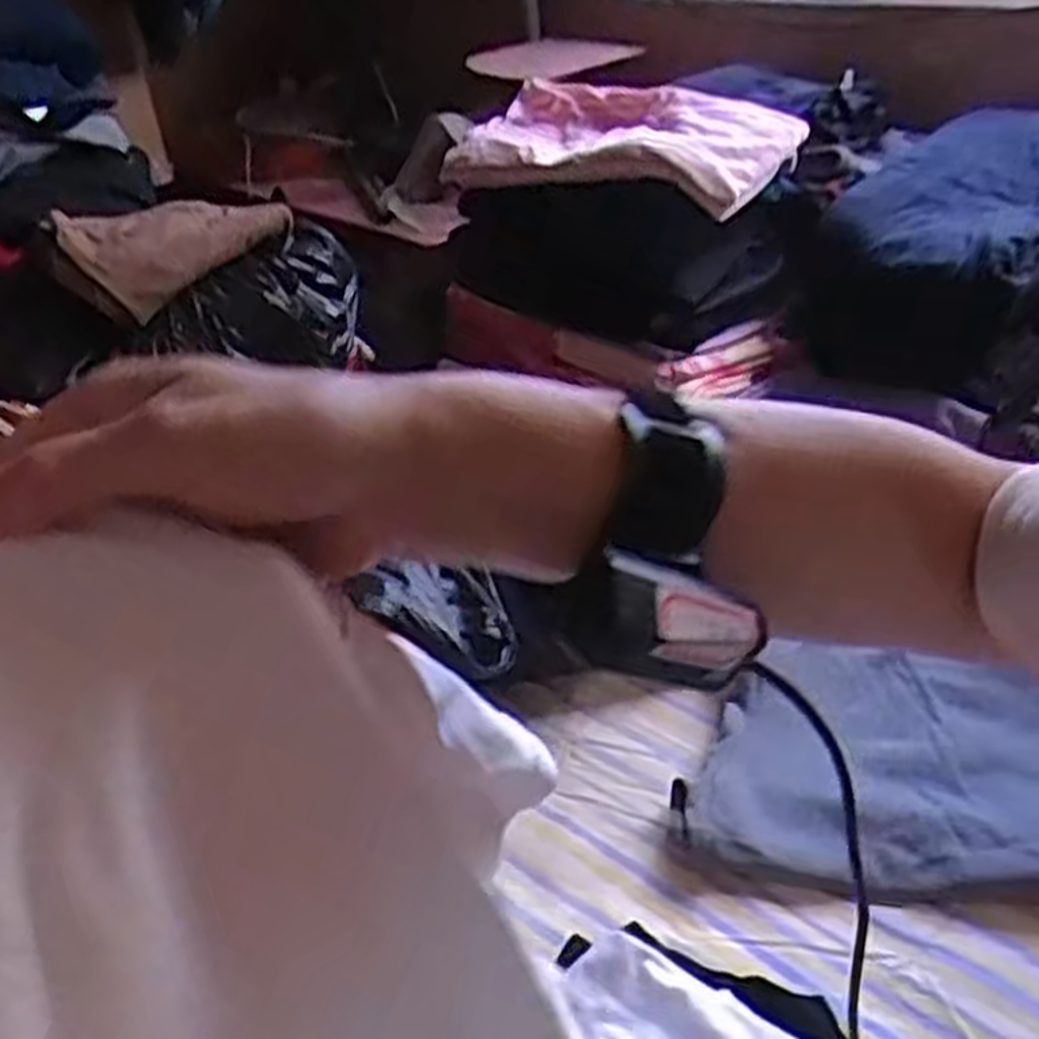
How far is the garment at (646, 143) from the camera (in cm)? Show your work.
Edges: (467, 128), (779, 169)
Actual size: about 35.3 cm
Size in the image = sqrt((779 - 467)^2 + (169 - 128)^2) = 315 px
Focal length: about 1070 px
Depth = focal length * actual size / size in the image = 1070 * 35.3 / 315 = 119.9 cm
